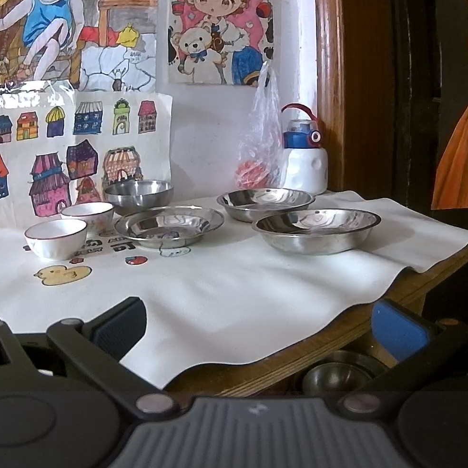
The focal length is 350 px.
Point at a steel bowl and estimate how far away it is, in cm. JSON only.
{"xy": [338, 236], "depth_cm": 40.4}
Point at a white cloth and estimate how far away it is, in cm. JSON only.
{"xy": [237, 300], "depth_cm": 33.1}
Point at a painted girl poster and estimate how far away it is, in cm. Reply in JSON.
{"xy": [221, 20], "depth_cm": 68.9}
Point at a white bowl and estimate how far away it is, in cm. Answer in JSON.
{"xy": [55, 240], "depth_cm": 37.9}
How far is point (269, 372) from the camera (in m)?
0.238
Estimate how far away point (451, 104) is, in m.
0.888
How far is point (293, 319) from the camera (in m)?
0.297
